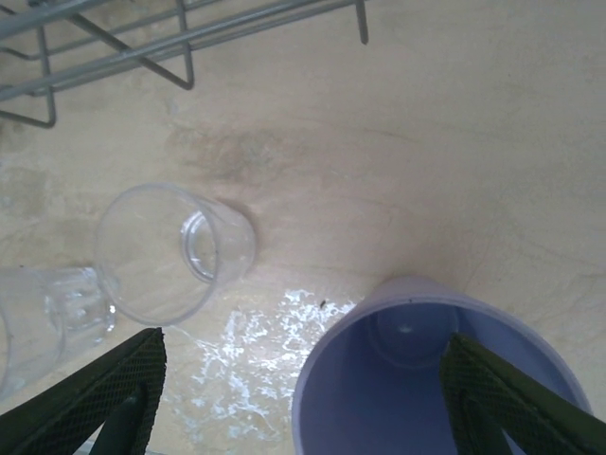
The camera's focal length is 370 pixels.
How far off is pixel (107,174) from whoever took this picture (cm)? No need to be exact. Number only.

29

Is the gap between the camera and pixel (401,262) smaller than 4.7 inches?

Nope

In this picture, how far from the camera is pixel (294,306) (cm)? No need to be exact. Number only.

25

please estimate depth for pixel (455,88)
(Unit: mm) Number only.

227

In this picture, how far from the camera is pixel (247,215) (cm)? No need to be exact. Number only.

26

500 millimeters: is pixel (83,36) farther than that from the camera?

Nope

